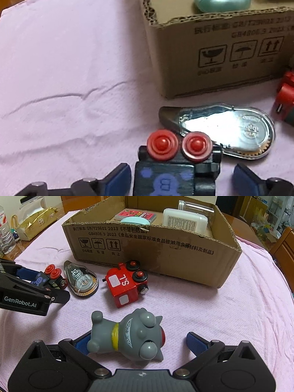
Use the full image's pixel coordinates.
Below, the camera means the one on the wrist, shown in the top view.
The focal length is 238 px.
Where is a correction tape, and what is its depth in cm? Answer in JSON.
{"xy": [226, 131], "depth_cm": 16.4}
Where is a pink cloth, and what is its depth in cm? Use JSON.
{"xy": [58, 76], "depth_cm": 20.5}
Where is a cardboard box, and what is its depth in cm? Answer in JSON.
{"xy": [265, 47], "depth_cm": 16.5}
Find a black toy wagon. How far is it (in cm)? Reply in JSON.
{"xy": [174, 181], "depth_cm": 12.6}
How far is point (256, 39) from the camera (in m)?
0.155
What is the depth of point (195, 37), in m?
0.140
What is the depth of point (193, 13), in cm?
23.1
